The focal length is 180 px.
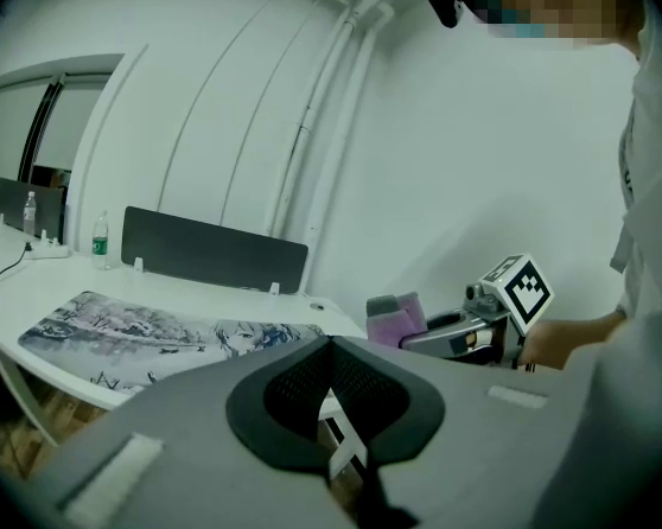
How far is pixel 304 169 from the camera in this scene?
2.724ft

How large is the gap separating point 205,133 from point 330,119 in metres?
0.652

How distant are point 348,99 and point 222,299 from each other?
1.191m

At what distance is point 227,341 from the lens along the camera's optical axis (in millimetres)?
409

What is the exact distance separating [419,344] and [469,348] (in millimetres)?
58

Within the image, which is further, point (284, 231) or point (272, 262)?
point (284, 231)

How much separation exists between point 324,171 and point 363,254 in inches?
18.09

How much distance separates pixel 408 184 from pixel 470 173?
0.753 feet

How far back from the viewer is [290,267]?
80.1 centimetres

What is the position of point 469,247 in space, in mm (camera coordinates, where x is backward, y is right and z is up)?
(-448, 405, 45)

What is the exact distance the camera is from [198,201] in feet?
2.181

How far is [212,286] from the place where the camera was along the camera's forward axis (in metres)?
0.667

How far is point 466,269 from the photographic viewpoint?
17.65 inches

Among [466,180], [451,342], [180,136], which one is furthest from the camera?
[180,136]

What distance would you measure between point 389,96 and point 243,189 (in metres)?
0.930

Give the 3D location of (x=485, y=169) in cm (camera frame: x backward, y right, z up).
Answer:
(-40.7, 48.5, 28.8)

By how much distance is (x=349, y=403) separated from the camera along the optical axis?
8.9 centimetres

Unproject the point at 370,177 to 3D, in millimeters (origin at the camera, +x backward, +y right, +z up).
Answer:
(-772, 189, 409)

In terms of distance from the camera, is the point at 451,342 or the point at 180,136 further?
the point at 180,136

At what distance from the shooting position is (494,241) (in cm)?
39.5

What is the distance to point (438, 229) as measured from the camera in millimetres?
522

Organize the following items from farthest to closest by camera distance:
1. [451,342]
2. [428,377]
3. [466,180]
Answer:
[466,180]
[451,342]
[428,377]

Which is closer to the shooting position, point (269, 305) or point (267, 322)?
point (267, 322)
